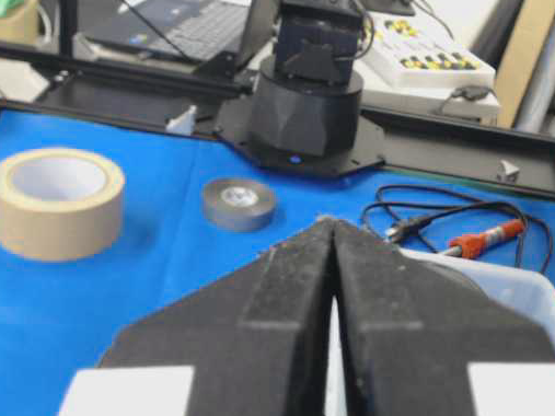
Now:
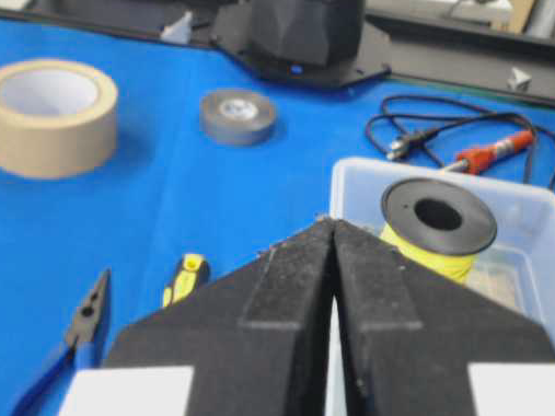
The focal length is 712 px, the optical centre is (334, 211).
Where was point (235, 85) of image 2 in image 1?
[236, 174]
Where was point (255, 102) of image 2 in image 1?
[255, 190]
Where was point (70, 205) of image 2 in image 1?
[74, 286]
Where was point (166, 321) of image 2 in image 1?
on the gripper
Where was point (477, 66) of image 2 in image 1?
[468, 158]
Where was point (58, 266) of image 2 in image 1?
[60, 345]
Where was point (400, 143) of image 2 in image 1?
[395, 230]
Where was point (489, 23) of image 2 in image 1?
[479, 119]
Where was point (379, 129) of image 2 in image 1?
[374, 217]
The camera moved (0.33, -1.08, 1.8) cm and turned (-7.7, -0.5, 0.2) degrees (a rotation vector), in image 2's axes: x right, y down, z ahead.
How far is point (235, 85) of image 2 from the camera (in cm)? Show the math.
Match in image 1: (236, 174)
Lens distortion: small
Without the rotation = (236, 174) rotated by (7.7, 0.5, -0.2) degrees = (240, 77)
Shift in y = 77 - 85 = -8 px, too small to triangulate
Depth by eye ≈ 73.3 cm
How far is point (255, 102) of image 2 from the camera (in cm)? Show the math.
Match in image 1: (255, 190)
Lens distortion: small
Without the rotation = (255, 190) rotated by (7.7, 0.5, -0.2) degrees = (260, 94)
Shift in y = 94 - 102 = -8 px, too small to triangulate
Depth by eye ≈ 68.3 cm
